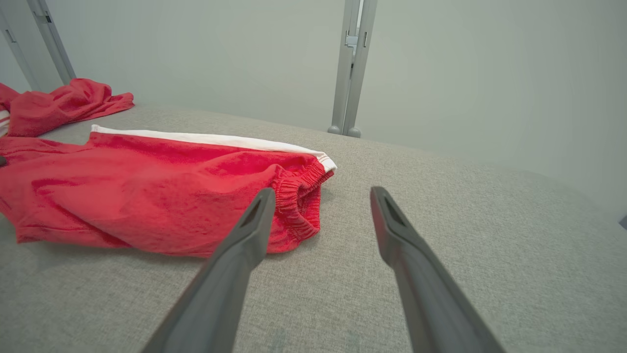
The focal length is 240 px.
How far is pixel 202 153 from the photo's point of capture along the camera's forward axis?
0.24m

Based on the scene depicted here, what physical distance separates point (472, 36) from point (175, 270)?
0.68m

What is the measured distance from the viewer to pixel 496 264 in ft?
0.71

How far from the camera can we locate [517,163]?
0.61 m

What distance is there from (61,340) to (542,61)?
82.7 cm

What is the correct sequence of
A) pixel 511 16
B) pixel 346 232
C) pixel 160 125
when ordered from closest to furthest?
pixel 346 232 → pixel 160 125 → pixel 511 16

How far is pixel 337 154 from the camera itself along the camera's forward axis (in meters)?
0.35

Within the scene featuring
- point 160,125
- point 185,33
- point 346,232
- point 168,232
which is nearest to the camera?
point 168,232

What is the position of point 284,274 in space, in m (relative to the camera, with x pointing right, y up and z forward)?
(-0.022, -0.079, 0.191)

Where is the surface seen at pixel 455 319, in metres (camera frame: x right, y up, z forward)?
(0.034, -0.035, 0.056)

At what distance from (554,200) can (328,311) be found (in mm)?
356

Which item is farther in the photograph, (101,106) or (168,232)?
(101,106)

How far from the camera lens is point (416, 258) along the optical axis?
7.4 centimetres

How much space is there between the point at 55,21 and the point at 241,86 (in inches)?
27.63

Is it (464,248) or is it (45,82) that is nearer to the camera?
(464,248)

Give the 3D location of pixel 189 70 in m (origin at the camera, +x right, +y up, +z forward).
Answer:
(-0.377, 0.321, 0.727)

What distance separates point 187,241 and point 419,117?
613 mm

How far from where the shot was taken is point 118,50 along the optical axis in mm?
750

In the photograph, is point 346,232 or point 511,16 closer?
point 346,232

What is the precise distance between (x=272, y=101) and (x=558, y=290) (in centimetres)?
69.3

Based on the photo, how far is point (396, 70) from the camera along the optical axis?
59.0cm

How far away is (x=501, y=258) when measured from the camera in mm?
223

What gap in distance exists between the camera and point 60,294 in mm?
166
